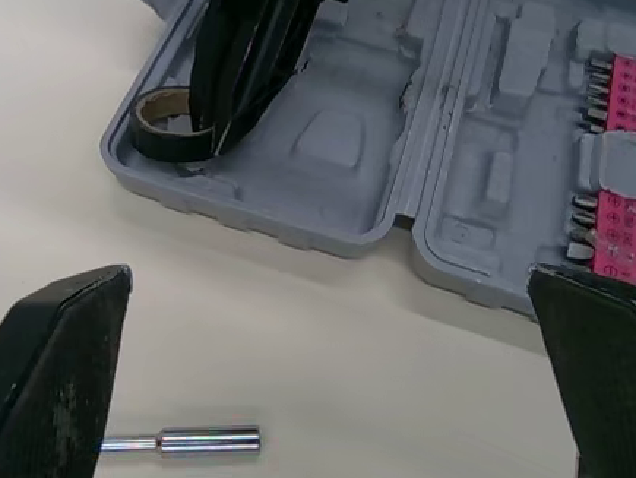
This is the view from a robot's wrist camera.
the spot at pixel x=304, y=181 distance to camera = 23.6 centimetres
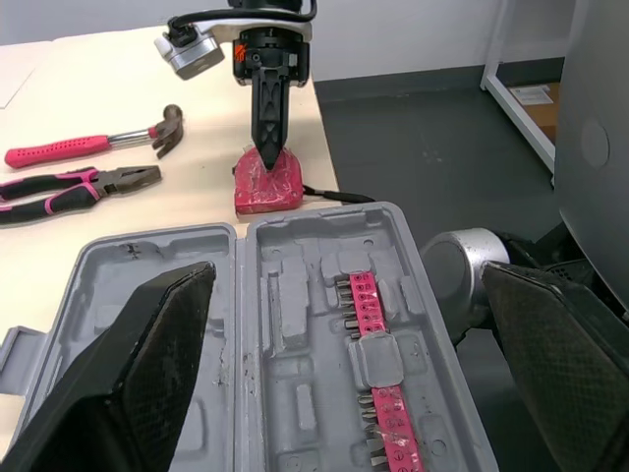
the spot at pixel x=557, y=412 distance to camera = 7.1 centimetres
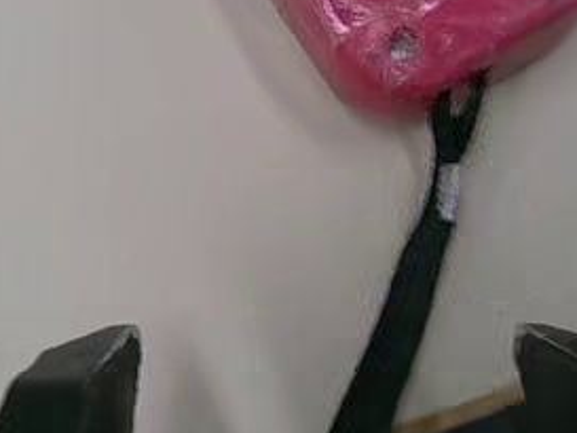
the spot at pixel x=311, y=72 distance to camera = 14.0 centimetres
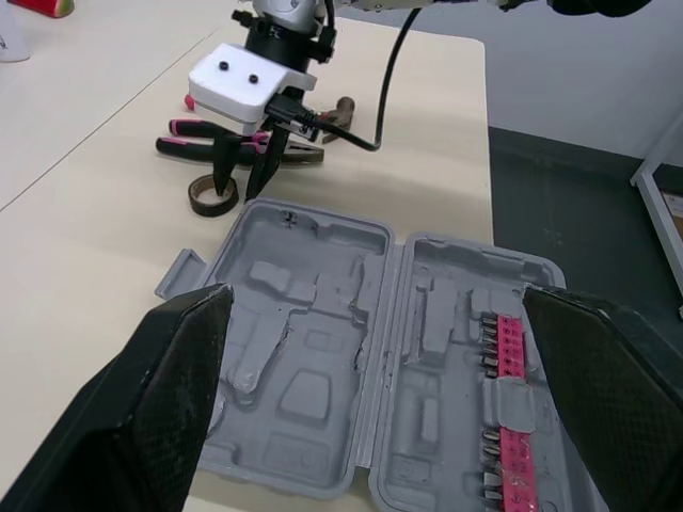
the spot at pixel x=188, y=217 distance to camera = 33.7 centimetres
